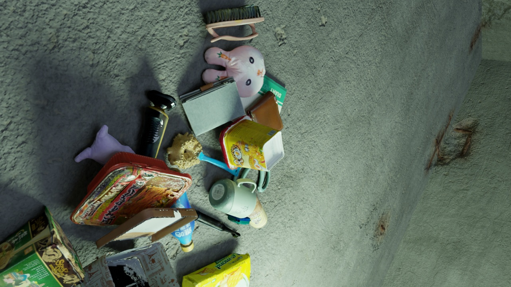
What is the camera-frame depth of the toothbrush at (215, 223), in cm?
98.6
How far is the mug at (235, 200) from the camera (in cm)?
94.3
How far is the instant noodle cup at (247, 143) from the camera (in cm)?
88.0
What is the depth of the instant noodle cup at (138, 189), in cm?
69.3
